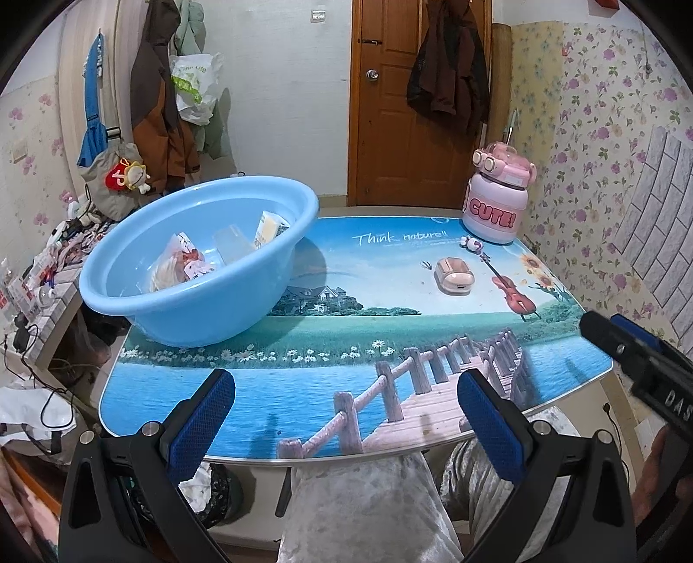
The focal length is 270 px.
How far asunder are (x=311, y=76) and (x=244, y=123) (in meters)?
0.48

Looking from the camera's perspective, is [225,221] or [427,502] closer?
[427,502]

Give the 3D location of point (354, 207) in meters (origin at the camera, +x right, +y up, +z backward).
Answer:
(0.059, 0.572, -1.699)

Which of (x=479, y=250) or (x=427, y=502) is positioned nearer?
(x=427, y=502)

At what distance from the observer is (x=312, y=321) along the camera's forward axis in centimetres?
24.4

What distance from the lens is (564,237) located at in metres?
0.95

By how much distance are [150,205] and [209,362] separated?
0.22 m

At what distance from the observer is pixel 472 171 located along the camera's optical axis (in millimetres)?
1565

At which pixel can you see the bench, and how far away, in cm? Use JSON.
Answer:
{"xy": [346, 347], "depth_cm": 22.2}

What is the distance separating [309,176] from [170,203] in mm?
1415

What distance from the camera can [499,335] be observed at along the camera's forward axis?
232mm

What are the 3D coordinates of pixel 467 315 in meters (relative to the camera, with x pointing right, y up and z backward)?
(0.126, -0.023, -0.253)

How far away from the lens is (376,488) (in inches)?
6.44

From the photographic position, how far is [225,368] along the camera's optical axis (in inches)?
7.92

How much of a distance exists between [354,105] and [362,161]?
36.3 centimetres

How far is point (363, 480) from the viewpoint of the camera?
16.8 cm

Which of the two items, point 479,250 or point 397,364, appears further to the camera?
point 479,250

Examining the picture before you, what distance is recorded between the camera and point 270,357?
0.21m
